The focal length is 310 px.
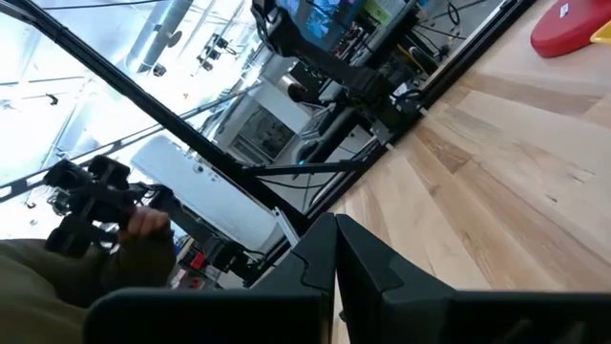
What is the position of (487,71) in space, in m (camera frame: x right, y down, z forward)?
(0.338, -0.193, 0.578)

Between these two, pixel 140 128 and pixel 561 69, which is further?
pixel 140 128

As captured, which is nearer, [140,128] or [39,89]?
[39,89]

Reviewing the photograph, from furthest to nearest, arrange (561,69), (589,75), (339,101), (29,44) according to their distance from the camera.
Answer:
1. (29,44)
2. (339,101)
3. (561,69)
4. (589,75)

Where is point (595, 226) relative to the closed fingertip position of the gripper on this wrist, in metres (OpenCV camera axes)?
(0.218, 0.022, 0.136)

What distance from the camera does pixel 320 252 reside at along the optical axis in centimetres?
7.5

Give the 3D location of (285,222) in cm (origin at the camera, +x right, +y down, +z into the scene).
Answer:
(-5.2, 11.9, 79.1)

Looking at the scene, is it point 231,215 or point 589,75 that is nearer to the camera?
point 589,75

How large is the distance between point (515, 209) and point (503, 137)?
0.137m

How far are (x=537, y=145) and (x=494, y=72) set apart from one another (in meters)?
0.265

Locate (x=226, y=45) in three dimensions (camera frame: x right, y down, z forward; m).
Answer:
(-1.223, -1.989, 4.782)

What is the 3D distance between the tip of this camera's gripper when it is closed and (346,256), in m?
0.023

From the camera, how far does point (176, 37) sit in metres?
4.331

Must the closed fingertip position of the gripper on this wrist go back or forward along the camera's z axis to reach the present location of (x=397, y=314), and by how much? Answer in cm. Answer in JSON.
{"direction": "back", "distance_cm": 5.7}

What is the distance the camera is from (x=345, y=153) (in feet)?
3.704

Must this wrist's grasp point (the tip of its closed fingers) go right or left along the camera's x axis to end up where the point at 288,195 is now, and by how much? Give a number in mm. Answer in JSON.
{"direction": "left", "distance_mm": 61}

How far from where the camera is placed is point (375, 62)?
116.0 cm

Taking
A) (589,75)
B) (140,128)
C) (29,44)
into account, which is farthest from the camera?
(140,128)

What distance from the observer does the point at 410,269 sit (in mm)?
67

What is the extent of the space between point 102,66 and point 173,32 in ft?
13.156

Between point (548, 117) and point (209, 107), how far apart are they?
491.7 centimetres

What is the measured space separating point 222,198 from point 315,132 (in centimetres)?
296.3

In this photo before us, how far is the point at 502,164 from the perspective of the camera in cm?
38.2

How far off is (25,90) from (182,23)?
2078mm

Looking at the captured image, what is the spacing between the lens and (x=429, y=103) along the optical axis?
704 millimetres

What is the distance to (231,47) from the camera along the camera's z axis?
4.812 metres

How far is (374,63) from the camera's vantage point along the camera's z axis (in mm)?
1162
